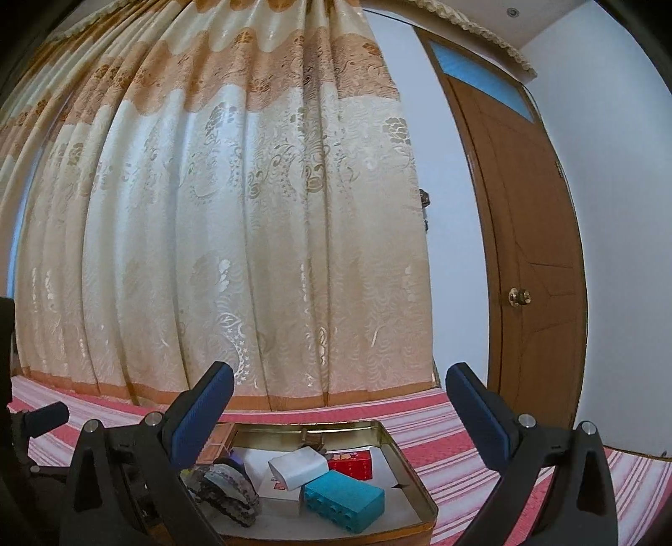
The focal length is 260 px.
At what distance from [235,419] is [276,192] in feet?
1.444

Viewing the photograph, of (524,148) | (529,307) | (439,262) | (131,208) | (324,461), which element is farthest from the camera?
(524,148)

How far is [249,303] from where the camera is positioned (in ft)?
1.458

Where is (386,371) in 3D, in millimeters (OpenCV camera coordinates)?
(99, 173, 515)

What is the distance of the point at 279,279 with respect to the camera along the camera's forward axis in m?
0.471

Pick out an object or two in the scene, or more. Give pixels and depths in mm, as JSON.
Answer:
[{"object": "red die-like box", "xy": [351, 462], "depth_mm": 228}, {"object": "teal brick", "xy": [345, 500], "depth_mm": 163}, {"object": "brown door", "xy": [529, 252], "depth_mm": 743}, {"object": "dark speckled rock", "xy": [229, 492], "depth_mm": 140}, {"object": "white block", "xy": [299, 464], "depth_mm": 201}, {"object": "gold metal tin", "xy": [414, 475], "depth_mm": 178}]

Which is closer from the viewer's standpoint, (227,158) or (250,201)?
(227,158)

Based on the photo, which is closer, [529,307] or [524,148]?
[529,307]

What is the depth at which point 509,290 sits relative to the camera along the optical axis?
70.0 centimetres

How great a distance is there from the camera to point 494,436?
0.061 meters

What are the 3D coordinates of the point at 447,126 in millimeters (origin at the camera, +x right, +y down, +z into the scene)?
(374, -561, 707)

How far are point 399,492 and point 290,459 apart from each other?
117mm

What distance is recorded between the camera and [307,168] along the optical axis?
495 millimetres

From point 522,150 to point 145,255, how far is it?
4.533 feet

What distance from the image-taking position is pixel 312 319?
470 mm

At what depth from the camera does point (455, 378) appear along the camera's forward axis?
0.093m

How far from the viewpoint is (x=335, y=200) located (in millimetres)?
461

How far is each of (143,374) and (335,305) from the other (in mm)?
427
